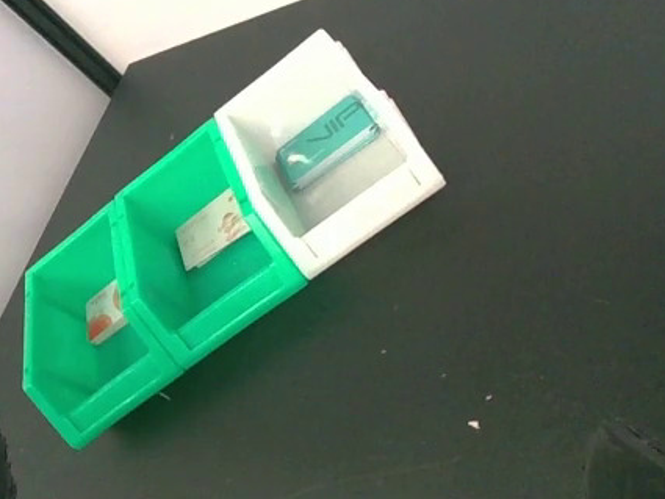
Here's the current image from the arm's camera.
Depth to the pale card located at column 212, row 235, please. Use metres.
About 0.558m.

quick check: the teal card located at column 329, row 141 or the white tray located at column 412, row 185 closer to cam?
That's the white tray.

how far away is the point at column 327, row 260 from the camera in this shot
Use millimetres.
439mm.

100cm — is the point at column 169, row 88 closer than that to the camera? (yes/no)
Yes

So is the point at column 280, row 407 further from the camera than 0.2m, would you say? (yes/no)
Yes

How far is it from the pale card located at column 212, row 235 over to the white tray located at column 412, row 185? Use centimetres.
Close to 21.2cm.

